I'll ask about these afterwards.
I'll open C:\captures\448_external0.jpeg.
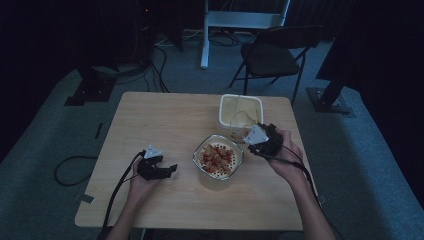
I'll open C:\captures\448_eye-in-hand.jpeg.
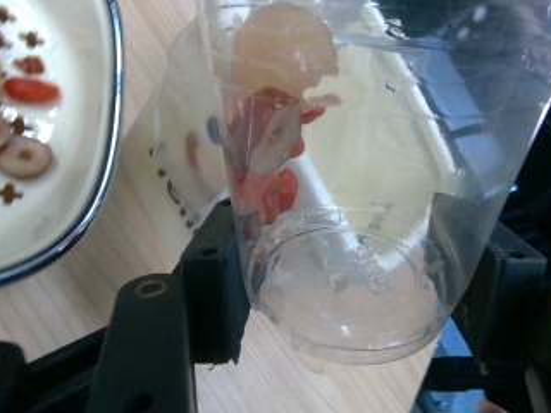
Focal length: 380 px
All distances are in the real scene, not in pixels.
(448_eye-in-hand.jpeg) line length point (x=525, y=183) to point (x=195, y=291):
87.4 cm
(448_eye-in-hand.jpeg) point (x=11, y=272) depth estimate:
9.9 cm
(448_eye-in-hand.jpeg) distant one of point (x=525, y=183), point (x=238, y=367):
point (x=525, y=183)
